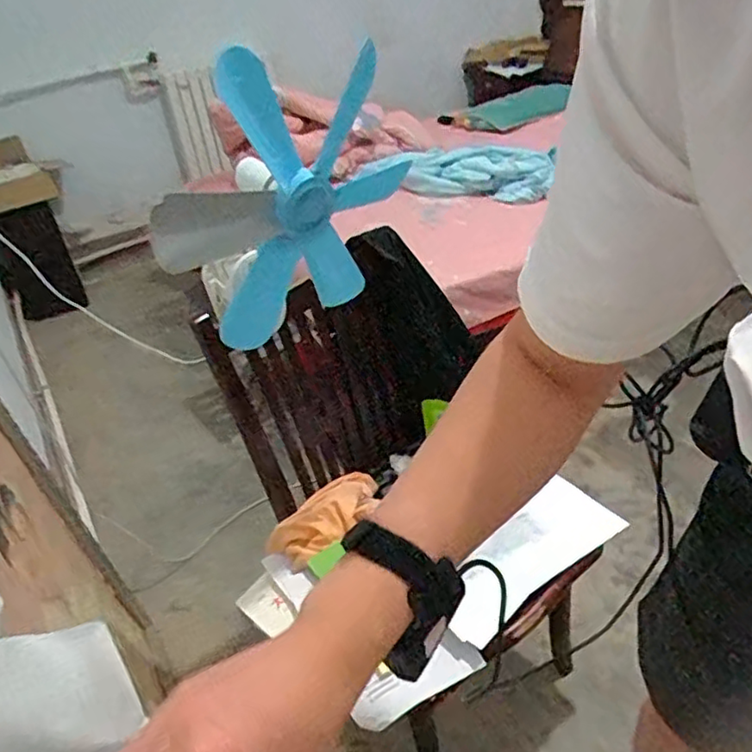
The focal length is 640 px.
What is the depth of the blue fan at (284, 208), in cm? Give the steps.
Edge pixels: (369, 40), (237, 349)
Actual size ≈ 42.1 cm
Apparent size = √((369 - 237)² + (349 - 40)²) = 336 px
Depth = focal length · actual size / apparent size = 640 · 42.1 / 336 = 80.2 cm
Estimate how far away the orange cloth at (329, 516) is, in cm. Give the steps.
Edge pixels: (275, 554), (369, 474)
Actual size ≈ 22.7 cm
Apparent size = √((369 - 275)² + (554 - 474)²) = 123 px
Depth = focal length · actual size / apparent size = 640 · 22.7 / 123 = 118.1 cm
